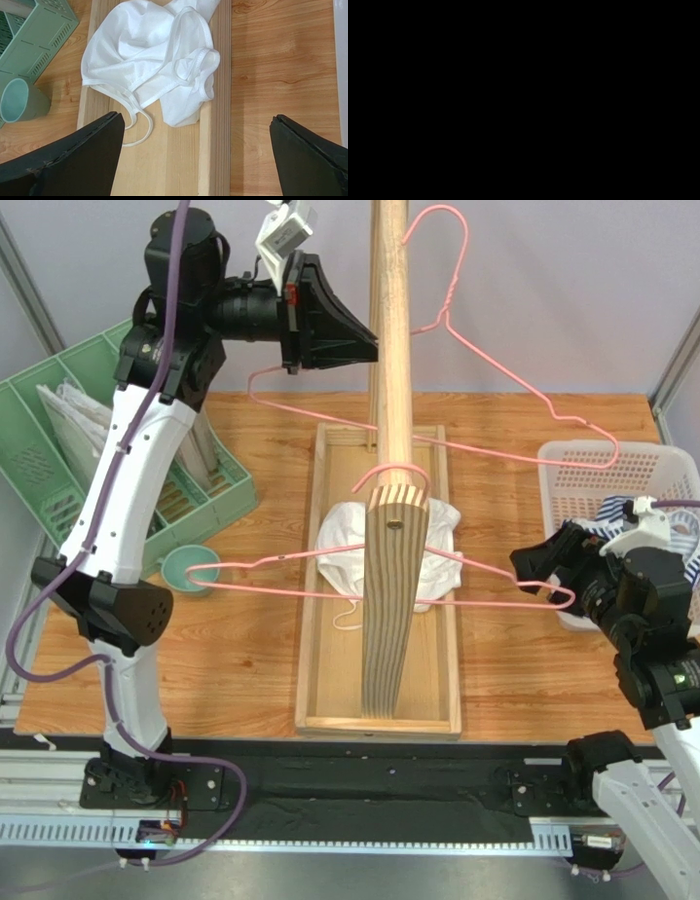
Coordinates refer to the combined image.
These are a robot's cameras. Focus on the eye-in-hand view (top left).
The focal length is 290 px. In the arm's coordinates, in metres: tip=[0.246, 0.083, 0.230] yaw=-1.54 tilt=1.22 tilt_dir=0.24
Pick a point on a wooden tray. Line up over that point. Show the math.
Wooden tray: pixel (168, 195)
Spot straight below the gripper: (294, 145)
Gap right in the picture ≈ -0.171 m
Gap up in the picture ≈ -0.060 m
Picture right, in the arm's axes = (cos(yaw), sin(yaw)) = (cos(-1.54), sin(-1.54)) = (0.031, -1.000)
Picture up, in the arm's axes = (-sin(yaw), cos(yaw)) = (1.000, 0.031)
Move = gap right * picture right + gap up * picture up = -0.171 * (0.031, -1.000) + (-0.060) * (1.000, 0.031) = (-0.065, 0.169) m
New position = tip + move = (0.246, 0.083) + (-0.065, 0.169) = (0.181, 0.252) m
Distance to move = sqrt((-0.065)^2 + 0.169^2) = 0.181 m
Already lined up (within 0.02 m)? 0.181 >= 0.02, so no
